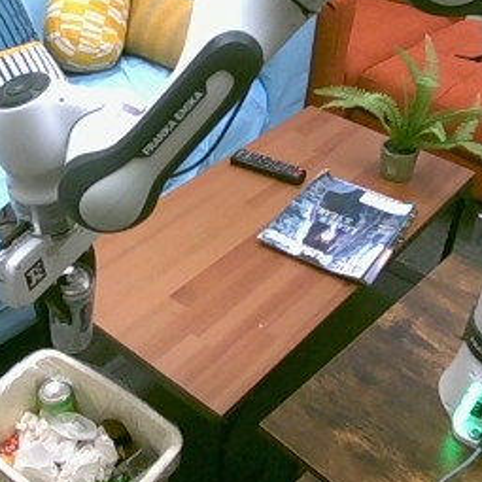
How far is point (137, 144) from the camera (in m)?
0.726
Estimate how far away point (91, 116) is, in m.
0.808
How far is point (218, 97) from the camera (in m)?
0.714
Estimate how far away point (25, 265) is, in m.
0.870
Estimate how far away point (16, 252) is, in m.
0.863
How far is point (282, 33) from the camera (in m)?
0.723
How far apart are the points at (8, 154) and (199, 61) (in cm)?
24.5
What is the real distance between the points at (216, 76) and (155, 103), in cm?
6.5
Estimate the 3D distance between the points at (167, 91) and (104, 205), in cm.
12.8
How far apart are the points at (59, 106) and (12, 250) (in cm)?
18.2
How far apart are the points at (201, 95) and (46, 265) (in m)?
0.322
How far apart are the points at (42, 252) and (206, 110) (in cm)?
29.9
